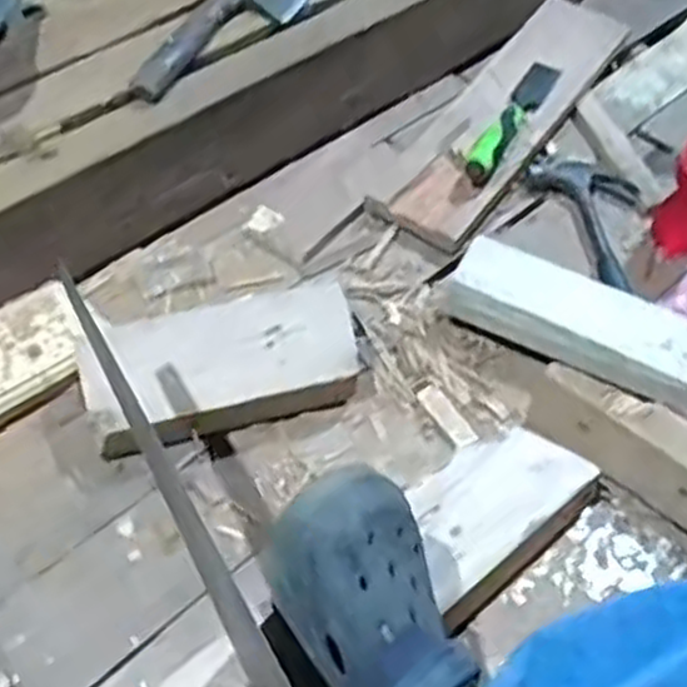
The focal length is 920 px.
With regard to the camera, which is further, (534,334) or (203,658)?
(534,334)

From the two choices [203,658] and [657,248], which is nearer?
[203,658]

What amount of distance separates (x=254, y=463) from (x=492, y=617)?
9.64 inches

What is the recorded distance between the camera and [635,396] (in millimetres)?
828

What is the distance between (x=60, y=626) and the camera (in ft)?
2.358

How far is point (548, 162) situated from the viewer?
3.593 ft

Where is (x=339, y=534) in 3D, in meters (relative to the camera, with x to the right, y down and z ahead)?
(-0.002, 0.115, 0.549)

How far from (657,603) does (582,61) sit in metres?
0.863

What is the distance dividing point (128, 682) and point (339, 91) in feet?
2.256

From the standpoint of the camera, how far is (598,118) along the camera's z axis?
1154mm

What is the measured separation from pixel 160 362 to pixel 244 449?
0.108 metres

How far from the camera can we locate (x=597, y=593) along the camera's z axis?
0.755 meters

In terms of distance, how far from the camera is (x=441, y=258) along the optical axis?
99.0 cm

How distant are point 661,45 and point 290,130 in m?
0.574

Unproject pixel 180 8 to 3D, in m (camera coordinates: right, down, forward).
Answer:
(-0.182, -0.375, 1.044)

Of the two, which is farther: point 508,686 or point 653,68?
point 653,68

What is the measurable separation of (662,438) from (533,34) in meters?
0.658

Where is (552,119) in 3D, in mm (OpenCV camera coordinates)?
(250, -268, 1109)

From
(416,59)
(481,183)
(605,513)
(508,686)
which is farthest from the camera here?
(416,59)

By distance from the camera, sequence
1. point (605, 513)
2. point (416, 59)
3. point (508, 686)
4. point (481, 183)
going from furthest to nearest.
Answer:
1. point (416, 59)
2. point (481, 183)
3. point (605, 513)
4. point (508, 686)

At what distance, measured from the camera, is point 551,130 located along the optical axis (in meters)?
1.108

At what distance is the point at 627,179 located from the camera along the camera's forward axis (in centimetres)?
107.6

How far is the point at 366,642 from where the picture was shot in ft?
1.782
